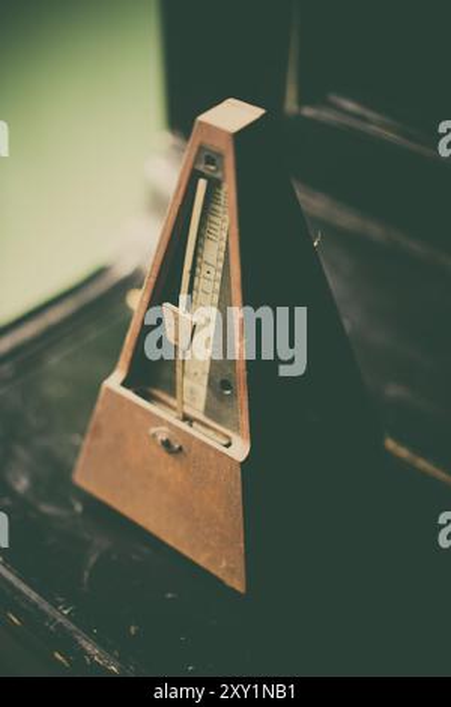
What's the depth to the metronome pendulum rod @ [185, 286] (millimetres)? 563 mm
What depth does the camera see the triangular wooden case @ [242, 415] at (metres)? 0.572 m
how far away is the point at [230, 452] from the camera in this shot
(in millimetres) 582 mm
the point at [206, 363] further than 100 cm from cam No
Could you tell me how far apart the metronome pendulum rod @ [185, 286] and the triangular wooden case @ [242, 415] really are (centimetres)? 6.5 cm
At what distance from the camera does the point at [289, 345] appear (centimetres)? 57.8 cm
